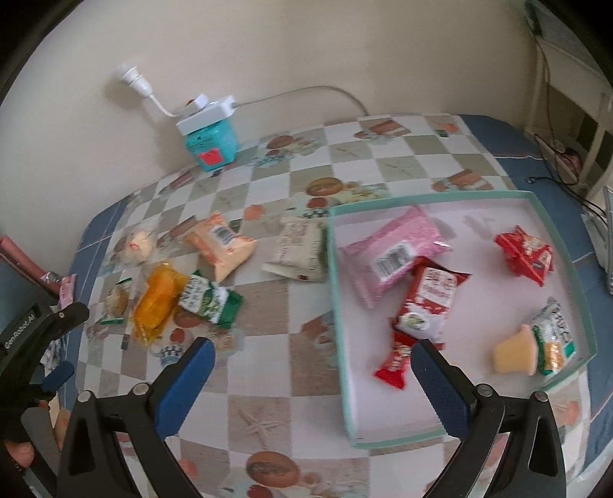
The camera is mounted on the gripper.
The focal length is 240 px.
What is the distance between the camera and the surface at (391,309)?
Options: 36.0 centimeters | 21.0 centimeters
21.0 centimeters
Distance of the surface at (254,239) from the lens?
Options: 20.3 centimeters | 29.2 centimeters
29.2 centimeters
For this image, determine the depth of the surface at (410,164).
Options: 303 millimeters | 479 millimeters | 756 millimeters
303 millimeters
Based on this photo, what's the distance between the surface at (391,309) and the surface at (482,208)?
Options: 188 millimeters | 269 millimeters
188 millimeters
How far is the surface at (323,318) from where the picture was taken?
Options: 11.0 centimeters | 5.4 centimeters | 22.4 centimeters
22.4 centimeters
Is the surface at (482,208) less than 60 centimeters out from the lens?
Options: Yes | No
Yes
